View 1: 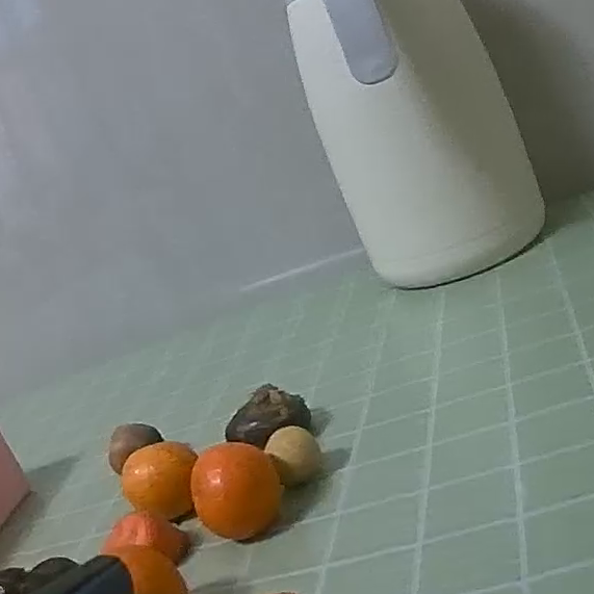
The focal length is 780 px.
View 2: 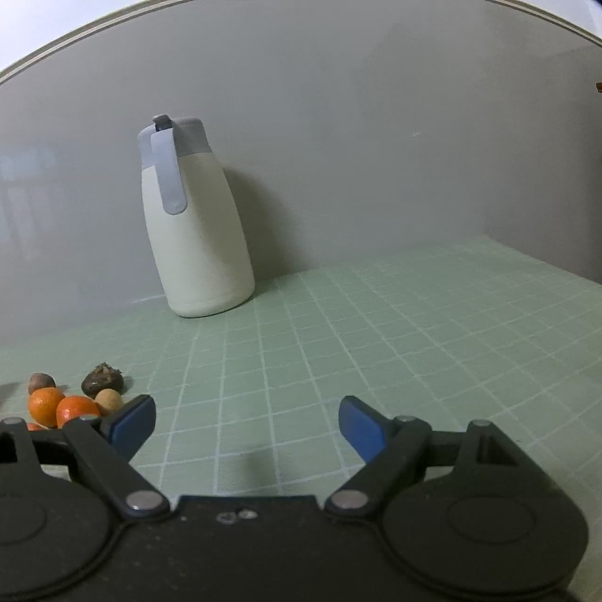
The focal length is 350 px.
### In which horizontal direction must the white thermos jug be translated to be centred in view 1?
Left

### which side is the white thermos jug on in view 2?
Left

